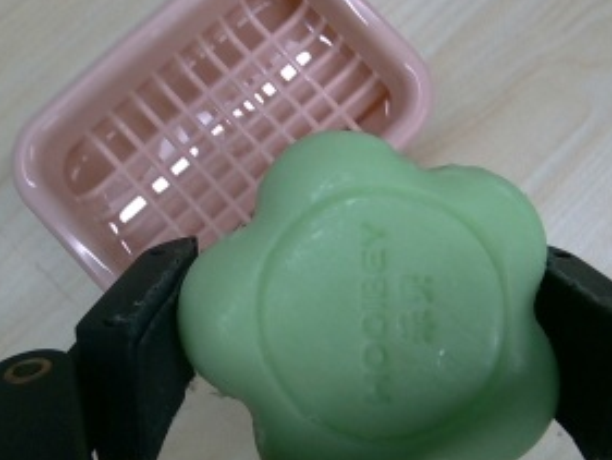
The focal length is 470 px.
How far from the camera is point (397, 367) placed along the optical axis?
0.071 metres

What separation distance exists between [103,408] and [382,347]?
42 millimetres

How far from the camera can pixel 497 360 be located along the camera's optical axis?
73 mm

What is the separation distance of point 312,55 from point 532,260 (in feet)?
0.404

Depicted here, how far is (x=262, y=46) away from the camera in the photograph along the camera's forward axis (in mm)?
175

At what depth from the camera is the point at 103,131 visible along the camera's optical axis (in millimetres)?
162

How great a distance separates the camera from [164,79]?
0.167 metres

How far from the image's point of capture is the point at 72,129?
0.507 feet

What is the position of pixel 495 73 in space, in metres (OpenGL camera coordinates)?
(0.075, 0.062, -0.186)

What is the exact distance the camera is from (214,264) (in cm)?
7.6

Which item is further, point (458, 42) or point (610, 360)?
point (458, 42)

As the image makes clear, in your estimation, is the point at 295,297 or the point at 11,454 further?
the point at 295,297

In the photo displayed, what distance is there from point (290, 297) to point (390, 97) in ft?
0.382

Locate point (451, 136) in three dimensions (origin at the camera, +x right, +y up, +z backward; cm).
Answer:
(5.6, 3.6, -18.3)

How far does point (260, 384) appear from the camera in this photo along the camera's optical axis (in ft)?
0.236

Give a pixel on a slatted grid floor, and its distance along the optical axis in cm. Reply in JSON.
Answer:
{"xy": [120, 175], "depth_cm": 16.5}

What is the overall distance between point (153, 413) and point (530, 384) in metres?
0.060

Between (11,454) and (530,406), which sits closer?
(11,454)
